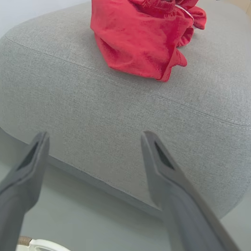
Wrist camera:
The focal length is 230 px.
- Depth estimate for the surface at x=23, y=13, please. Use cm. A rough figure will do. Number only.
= 61
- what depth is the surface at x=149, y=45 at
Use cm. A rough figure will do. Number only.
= 34
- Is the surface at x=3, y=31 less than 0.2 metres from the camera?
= No.
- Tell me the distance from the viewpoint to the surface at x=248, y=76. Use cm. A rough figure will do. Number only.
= 45
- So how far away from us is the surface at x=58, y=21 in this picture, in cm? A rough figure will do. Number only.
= 46
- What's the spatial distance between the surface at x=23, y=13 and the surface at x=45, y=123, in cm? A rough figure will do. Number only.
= 38
